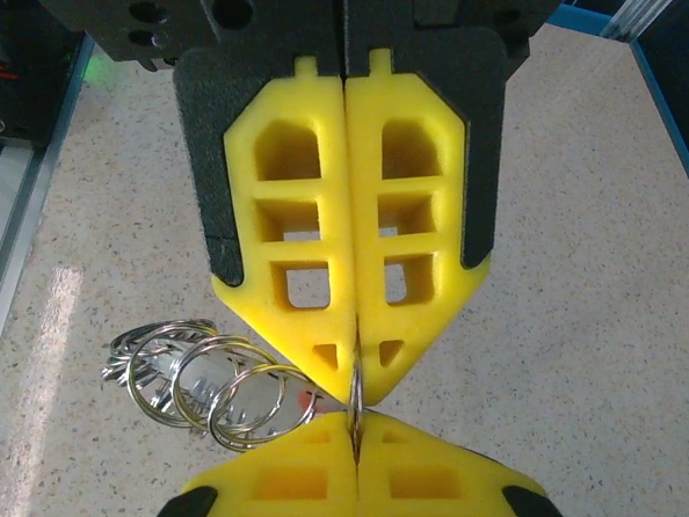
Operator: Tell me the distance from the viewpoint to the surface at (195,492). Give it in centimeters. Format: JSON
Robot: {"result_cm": 6.2}
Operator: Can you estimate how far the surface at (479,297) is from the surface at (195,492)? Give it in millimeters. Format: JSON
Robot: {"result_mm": 377}
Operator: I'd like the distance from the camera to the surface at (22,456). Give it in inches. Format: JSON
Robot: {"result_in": 10.8}
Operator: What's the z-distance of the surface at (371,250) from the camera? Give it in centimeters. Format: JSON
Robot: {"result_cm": 8.0}
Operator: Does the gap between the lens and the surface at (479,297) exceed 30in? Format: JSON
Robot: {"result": false}
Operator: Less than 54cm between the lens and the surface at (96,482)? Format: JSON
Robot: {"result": true}
